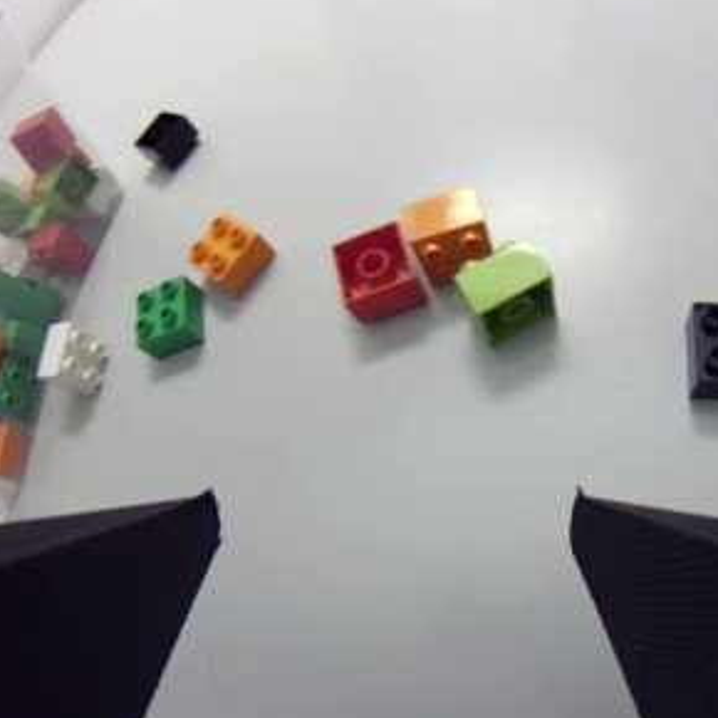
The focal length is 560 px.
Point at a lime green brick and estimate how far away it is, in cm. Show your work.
Position in the image: (506, 281)
Edge pixels: (472, 310), (549, 269)
Span in the image = sqrt((549 - 472)^2 + (310 - 269)^2) = 87 px
Actual span: about 3.2 cm
Depth = focal length * actual span / span in the image = 560 * 3.2 / 87 = 20.6 cm
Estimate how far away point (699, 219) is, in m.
0.214
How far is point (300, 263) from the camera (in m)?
0.270
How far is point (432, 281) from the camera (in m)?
0.237
